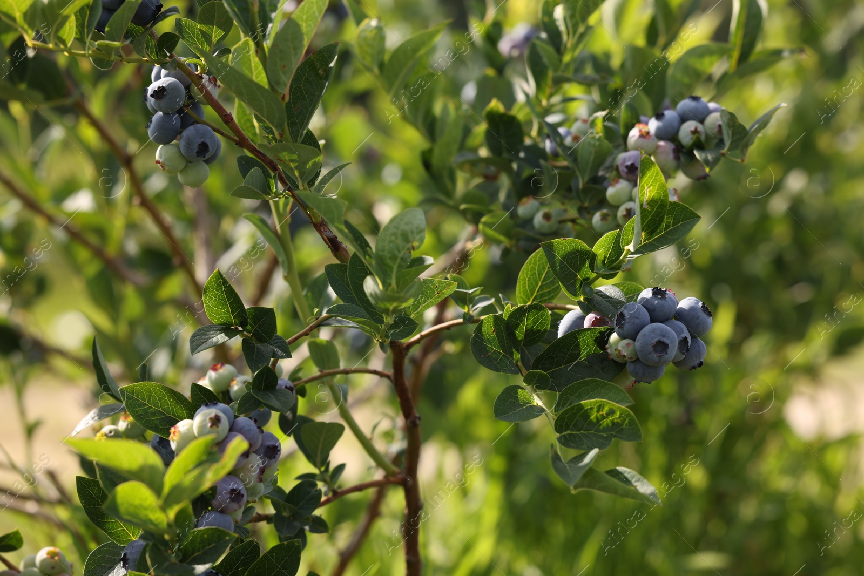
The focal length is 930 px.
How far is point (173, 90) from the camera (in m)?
0.302
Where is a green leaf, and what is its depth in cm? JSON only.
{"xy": [309, 88], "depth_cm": 31.4}
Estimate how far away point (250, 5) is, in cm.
31.9
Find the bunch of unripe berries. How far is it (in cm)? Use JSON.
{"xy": [652, 332], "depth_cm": 28.4}
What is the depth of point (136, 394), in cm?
29.4
